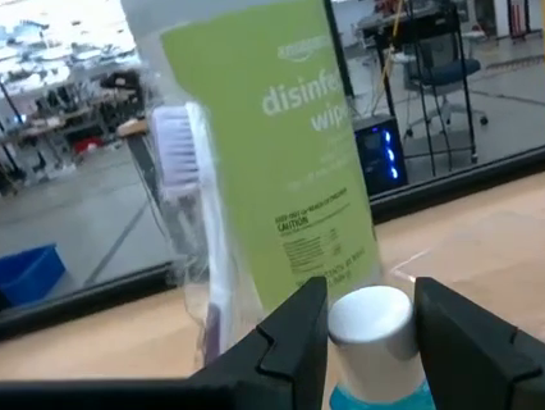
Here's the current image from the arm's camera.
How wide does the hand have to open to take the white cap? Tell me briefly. To fit around the white cap, the fingers should spread 18 mm.
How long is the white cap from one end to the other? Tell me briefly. End to end, the white cap spans about 28 mm.
